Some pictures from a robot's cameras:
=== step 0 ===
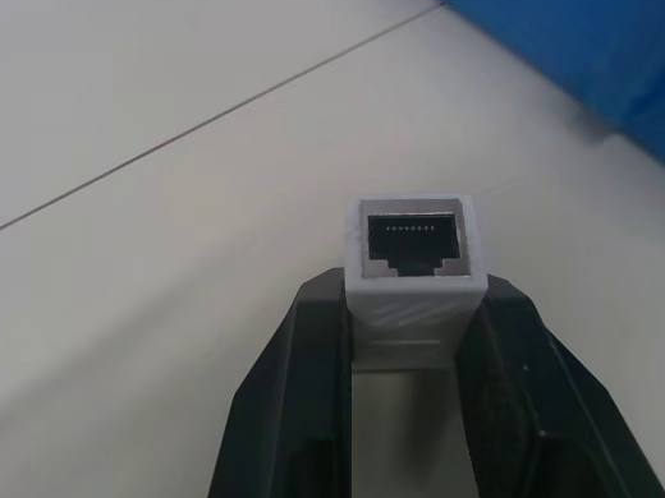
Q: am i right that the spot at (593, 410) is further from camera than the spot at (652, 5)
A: No.
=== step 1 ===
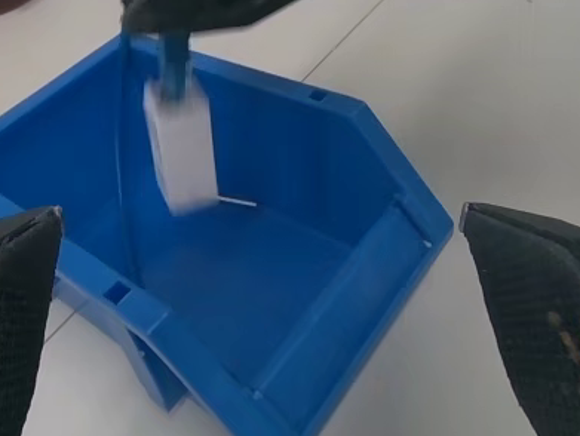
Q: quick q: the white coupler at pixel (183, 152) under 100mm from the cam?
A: No.
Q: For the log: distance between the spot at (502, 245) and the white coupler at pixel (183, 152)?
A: Best guess: 107mm.
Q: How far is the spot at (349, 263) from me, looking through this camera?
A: 208mm from the camera.
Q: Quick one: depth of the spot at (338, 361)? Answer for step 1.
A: Estimated at 198mm.
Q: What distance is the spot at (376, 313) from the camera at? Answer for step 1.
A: Depth: 209mm.
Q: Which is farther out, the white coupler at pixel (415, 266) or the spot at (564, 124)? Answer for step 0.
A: The farther one is the spot at (564, 124).
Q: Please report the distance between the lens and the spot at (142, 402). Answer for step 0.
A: Roughly 104mm from the viewpoint.
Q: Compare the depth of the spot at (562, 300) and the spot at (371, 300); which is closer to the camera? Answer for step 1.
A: The spot at (562, 300) is the nearer one.
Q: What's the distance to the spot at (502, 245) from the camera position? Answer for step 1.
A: Looks like 95mm.
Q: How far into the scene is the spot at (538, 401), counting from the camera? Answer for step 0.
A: Its depth is about 60mm.
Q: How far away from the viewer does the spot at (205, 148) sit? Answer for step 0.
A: Depth: 141mm.
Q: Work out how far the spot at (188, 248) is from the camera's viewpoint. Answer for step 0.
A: Around 123mm.
